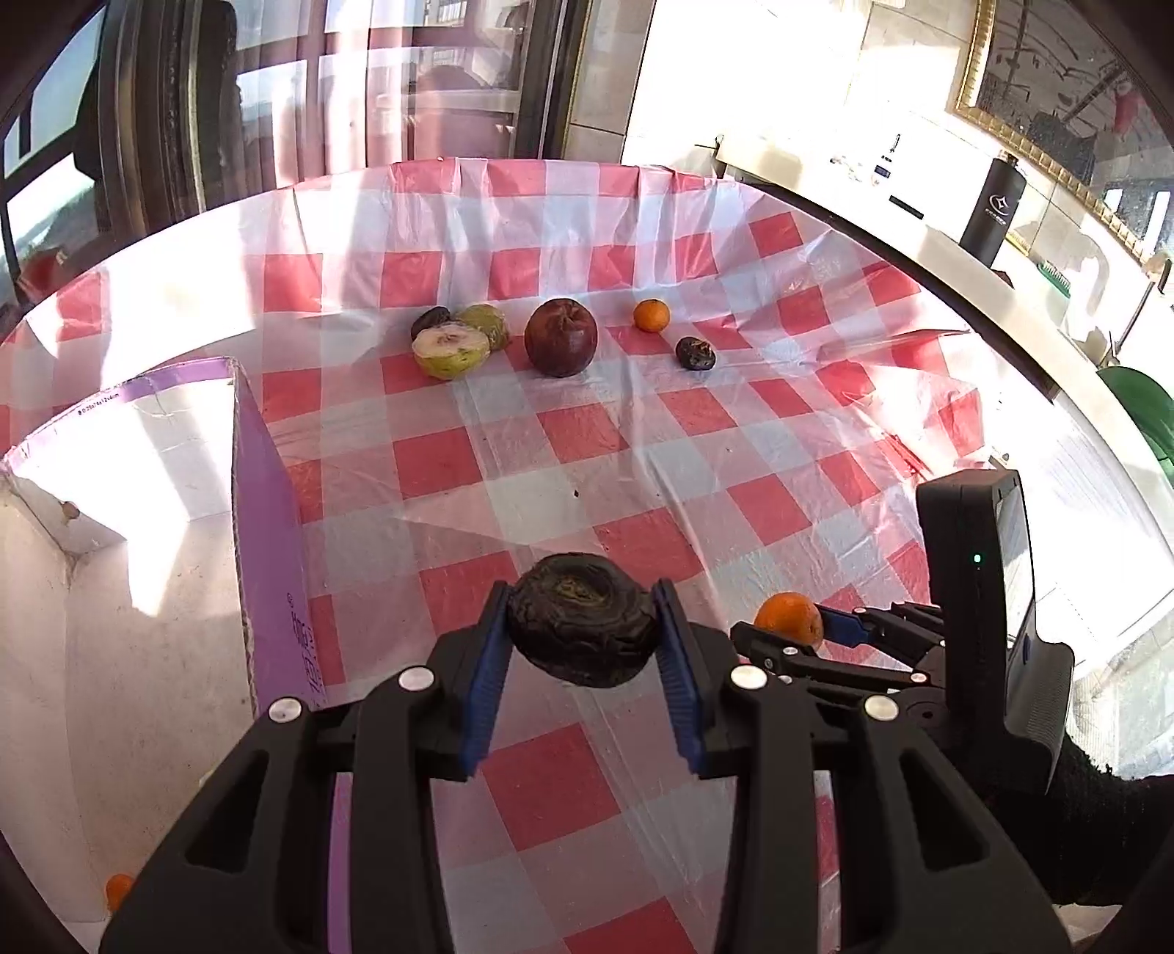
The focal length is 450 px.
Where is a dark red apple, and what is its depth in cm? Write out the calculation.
Location: (560, 329)
Opposite edges: (524, 337), (597, 337)
Size in pixels = 597 - 524 = 73 px
True size ≈ 6.1 cm
Depth = focal length · true size / size in pixels = 450 · 6.1 / 73 = 37.6 cm
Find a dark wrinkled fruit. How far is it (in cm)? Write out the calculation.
Location: (580, 617)
Opposite edges: (525, 573), (641, 670)
Size in pixels = √((641 - 525)² + (670 - 573)²) = 151 px
True size ≈ 3.6 cm
Depth = focal length · true size / size in pixels = 450 · 3.6 / 151 = 10.7 cm
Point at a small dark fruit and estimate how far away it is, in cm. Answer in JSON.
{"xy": [438, 316], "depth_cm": 37.3}
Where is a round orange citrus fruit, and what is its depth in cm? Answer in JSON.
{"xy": [789, 614], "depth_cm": 21.2}
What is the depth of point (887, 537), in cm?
33.2
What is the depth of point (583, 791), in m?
0.19
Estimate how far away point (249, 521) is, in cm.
14.1
